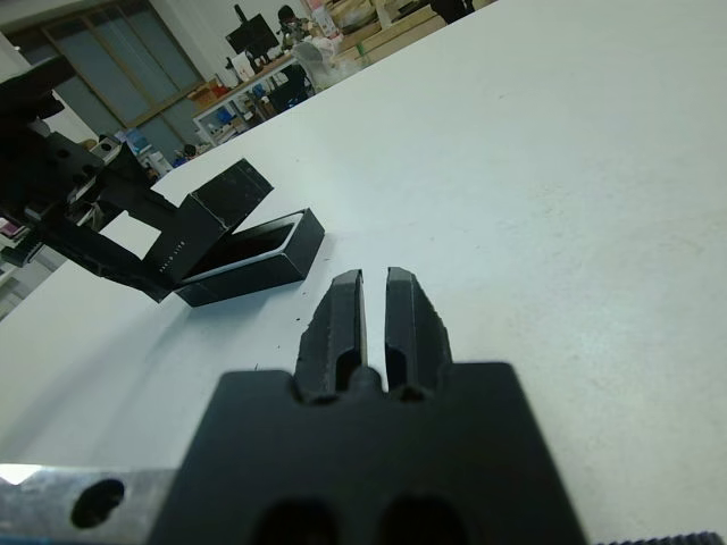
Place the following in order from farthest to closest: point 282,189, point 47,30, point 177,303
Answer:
point 47,30, point 282,189, point 177,303

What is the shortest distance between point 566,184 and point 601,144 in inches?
1.31

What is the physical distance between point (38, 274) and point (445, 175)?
114.54 inches

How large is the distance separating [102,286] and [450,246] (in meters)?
0.434

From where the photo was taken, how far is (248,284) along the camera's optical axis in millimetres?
218

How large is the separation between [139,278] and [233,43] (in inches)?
121.37

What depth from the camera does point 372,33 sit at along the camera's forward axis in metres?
1.760

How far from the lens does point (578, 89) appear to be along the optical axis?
0.212 metres

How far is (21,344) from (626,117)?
632 mm

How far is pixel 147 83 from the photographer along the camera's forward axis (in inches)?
127.87

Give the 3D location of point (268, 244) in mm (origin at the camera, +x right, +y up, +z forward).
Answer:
(-67, 30, 213)

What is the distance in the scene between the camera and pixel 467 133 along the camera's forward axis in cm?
24.0

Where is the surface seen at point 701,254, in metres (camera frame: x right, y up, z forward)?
(0.105, 0.012, 0.106)

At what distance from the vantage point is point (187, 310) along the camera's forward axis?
250mm

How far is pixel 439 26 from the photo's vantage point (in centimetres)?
167.0

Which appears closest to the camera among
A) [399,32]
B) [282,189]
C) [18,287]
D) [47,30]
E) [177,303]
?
[177,303]

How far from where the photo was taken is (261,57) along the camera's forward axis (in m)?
2.517

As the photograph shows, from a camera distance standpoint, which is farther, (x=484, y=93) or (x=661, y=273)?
(x=484, y=93)

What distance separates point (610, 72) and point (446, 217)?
0.150 m

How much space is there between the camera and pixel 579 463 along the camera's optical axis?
8.5 cm

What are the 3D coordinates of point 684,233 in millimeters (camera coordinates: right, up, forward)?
(106, 20, 114)

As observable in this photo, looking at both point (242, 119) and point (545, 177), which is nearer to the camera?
point (545, 177)
